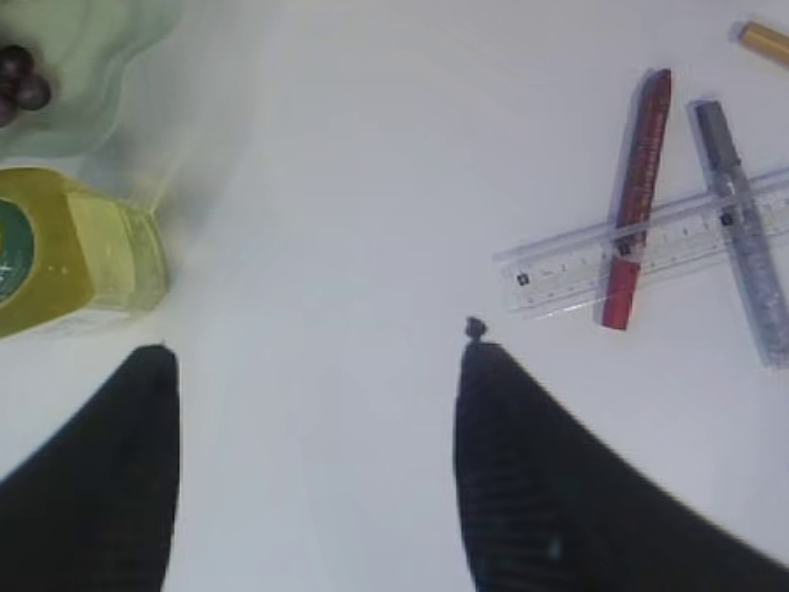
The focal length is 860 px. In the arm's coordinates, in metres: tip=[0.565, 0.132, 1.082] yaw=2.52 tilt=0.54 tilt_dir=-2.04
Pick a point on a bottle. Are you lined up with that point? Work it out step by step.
Bottle: pixel (7, 252)
Where the gripper would land: (364, 346)
Offset right in the picture ≈ -0.114 m
Offset up in the picture ≈ 0.034 m
Picture right, in the arm's axes = (cos(yaw), sin(yaw)) = (cos(2.52), sin(2.52)) = (-0.813, 0.582)
Picture up, in the arm's axes = (-sin(yaw), cos(yaw)) = (-0.582, -0.813)
Move = offset right × picture right + offset up × picture up = -0.114 × (-0.813, 0.582) + 0.034 × (-0.582, -0.813) = (0.073, -0.094) m
New position = tip + move = (0.565, 0.132) + (0.073, -0.094) = (0.638, 0.038) m
Length of the move = √(0.073² + (-0.094)²) = 0.119 m
Lined up (within 0.02 m)? 0.119 ≥ 0.02, so no
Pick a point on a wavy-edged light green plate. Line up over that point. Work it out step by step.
Wavy-edged light green plate: pixel (85, 23)
Where the gripper would land: (364, 346)
Offset right in the picture ≈ -0.152 m
Offset up in the picture ≈ 0.171 m
Picture right, in the arm's axes = (cos(yaw), sin(yaw)) = (cos(2.52), sin(2.52)) = (-0.813, 0.582)
Picture up, in the arm's axes = (-sin(yaw), cos(yaw)) = (-0.582, -0.813)
Move = offset right × picture right + offset up × picture up = -0.152 × (-0.813, 0.582) + 0.171 × (-0.582, -0.813) = (0.024, -0.227) m
New position = tip + move = (0.565, 0.132) + (0.024, -0.227) = (0.589, -0.095) m
Length of the move = √(0.024² + (-0.227)²) = 0.228 m
Lined up to begin with (within 0.02 m)? 0.228 ≥ 0.02, so no
